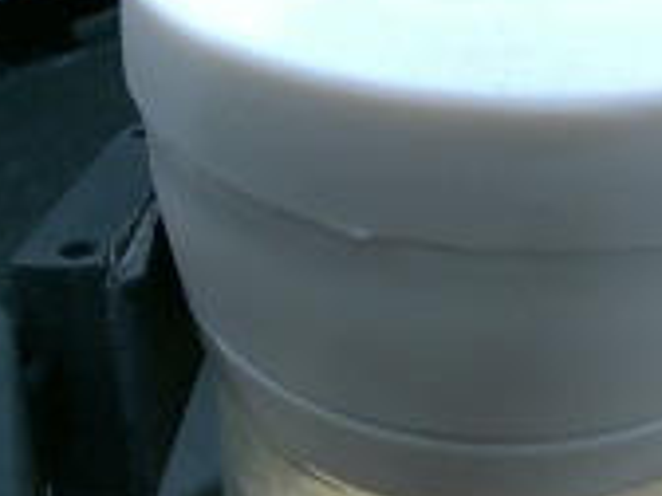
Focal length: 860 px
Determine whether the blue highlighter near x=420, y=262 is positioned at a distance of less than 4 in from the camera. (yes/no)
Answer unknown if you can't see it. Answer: unknown
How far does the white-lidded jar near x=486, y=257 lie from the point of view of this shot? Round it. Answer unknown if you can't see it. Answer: Approx. 2 in.
